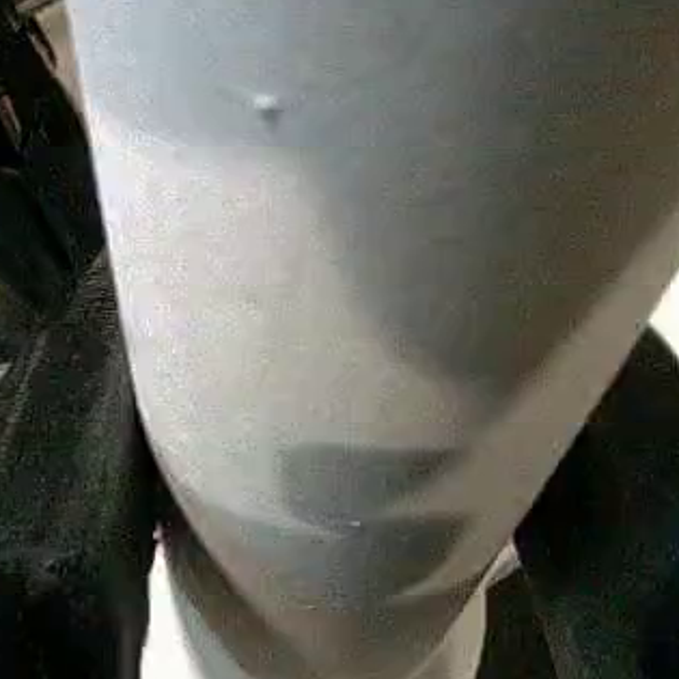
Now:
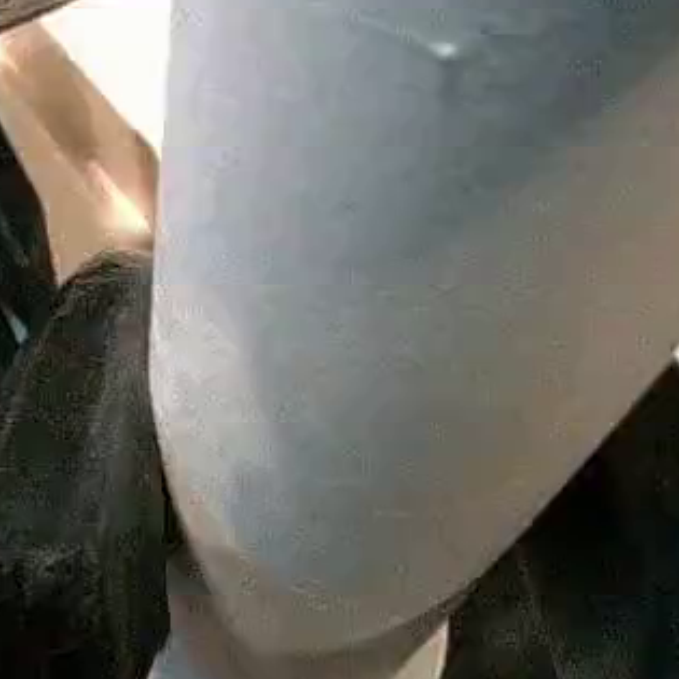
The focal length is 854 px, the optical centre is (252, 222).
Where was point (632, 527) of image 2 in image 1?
on the gripper
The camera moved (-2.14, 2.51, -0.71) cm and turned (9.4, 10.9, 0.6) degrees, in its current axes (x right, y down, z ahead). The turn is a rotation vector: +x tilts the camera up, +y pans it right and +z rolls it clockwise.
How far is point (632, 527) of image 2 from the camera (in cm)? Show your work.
Match in image 1: it moves with the camera, so can't triangulate
Estimated depth ≈ 6.9 cm
